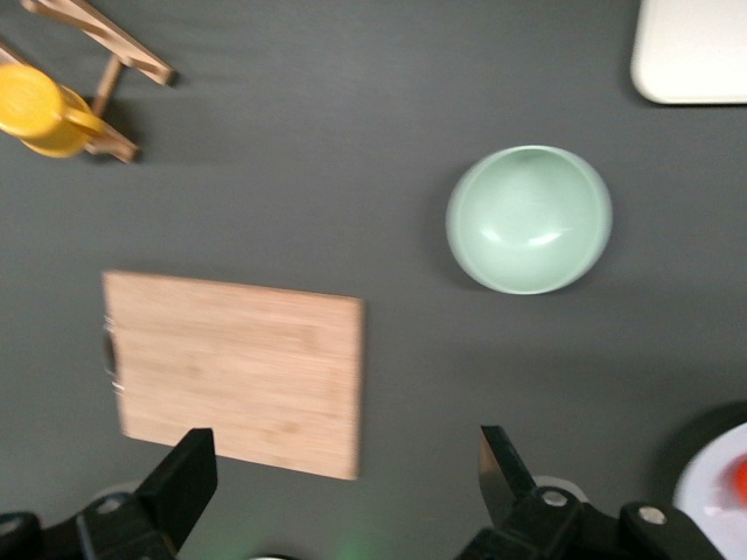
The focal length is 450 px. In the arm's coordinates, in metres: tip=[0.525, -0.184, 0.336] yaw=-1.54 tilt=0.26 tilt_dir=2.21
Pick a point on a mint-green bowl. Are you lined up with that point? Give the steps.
Mint-green bowl: pixel (529, 219)
Going straight down, the gripper lands at: (435, 269)
Gap right in the picture ~ 0.094 m
Gap up in the picture ~ 0.054 m
Picture right, in the arm's axes = (cos(yaw), sin(yaw)) = (cos(-1.54), sin(-1.54)) = (0.031, -1.000)
Picture up, in the arm's axes = (-sin(yaw), cos(yaw)) = (1.000, 0.031)
Move = gap right * picture right + gap up * picture up = 0.094 * (0.031, -1.000) + 0.054 * (1.000, 0.031) = (0.057, -0.092) m
Goal = tip + move = (0.525, -0.184) + (0.057, -0.092) = (0.582, -0.276) m
Length of the move = sqrt(0.057**2 + (-0.092)**2) = 0.108 m
Lined up (within 0.02 m)? 0.108 >= 0.02, so no
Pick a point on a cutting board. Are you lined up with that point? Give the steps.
Cutting board: pixel (234, 368)
Going straight down, the gripper lands at: (435, 269)
Gap right in the picture ~ -0.246 m
Gap up in the picture ~ -0.127 m
Picture right, in the arm's axes = (cos(yaw), sin(yaw)) = (cos(-1.54), sin(-1.54)) = (0.031, -1.000)
Picture up, in the arm's axes = (-sin(yaw), cos(yaw)) = (1.000, 0.031)
Move = gap right * picture right + gap up * picture up = -0.246 * (0.031, -1.000) + (-0.127) * (1.000, 0.031) = (-0.135, 0.242) m
Goal = tip + move = (0.525, -0.184) + (-0.135, 0.242) = (0.390, 0.058) m
Length of the move = sqrt((-0.135)**2 + 0.242**2) = 0.277 m
Lined up (within 0.02 m)? 0.277 >= 0.02, so no
